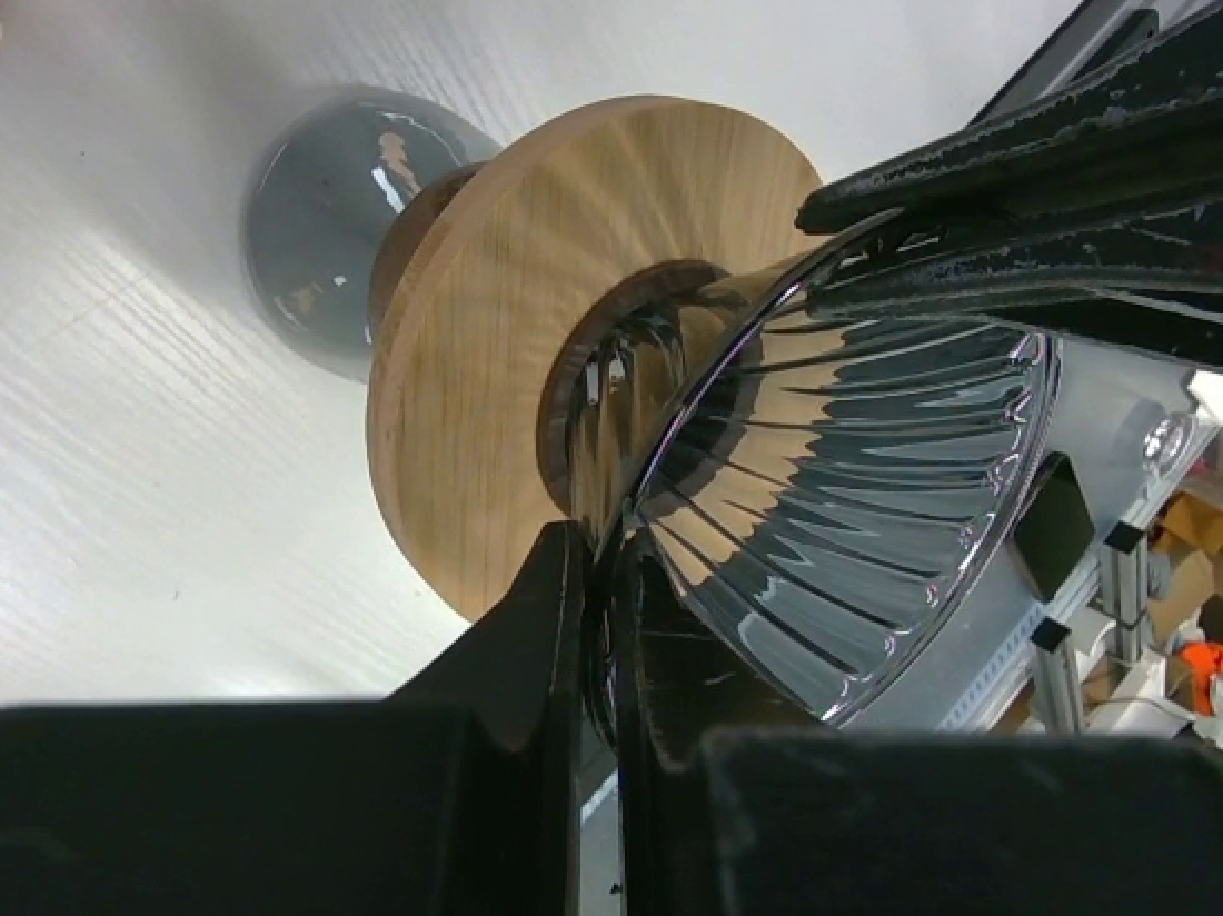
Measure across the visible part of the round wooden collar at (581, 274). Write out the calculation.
Real size: about 9.7 cm
Endpoints: (380, 506), (725, 110)
Size in pixels = sqrt((725 - 380)^2 + (506 - 110)^2) = 525 px
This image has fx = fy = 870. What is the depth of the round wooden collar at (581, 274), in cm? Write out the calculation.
Distance = focal length * real size / size in pixels = 870 * 9.7 / 525 = 16.1 cm
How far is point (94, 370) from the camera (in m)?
0.245
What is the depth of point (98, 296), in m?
0.238
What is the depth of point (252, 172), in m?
0.250
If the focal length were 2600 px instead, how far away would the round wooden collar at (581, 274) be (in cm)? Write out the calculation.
Distance = focal length * real size / size in pixels = 2600 * 9.7 / 525 = 48.0 cm
